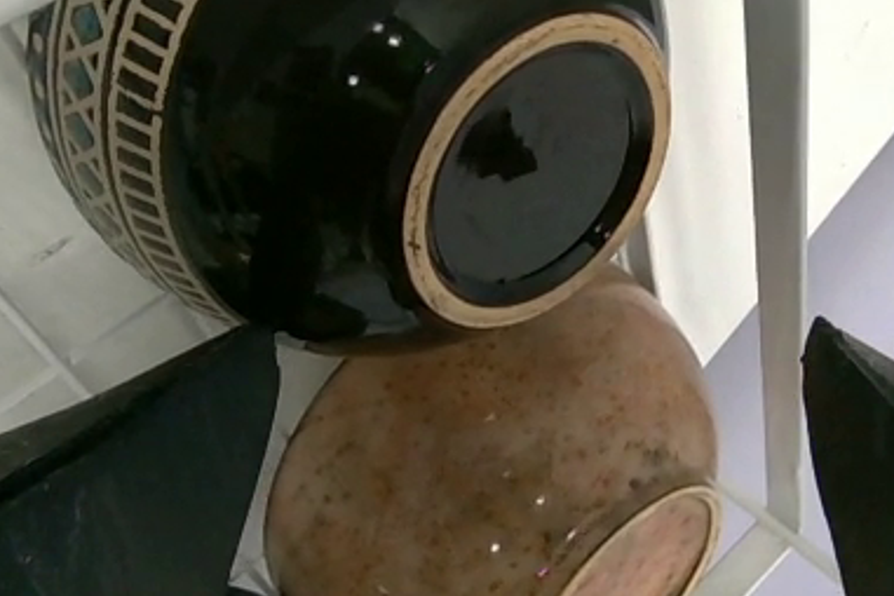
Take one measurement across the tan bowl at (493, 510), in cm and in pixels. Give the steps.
Physical span ~ 11.1 cm
Edges: (281, 592), (714, 442)
Apparent span = sqrt((714 - 281)**2 + (592 - 442)**2) = 458 px
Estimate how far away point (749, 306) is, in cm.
45.0
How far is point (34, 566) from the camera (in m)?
0.083
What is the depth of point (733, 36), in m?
0.338
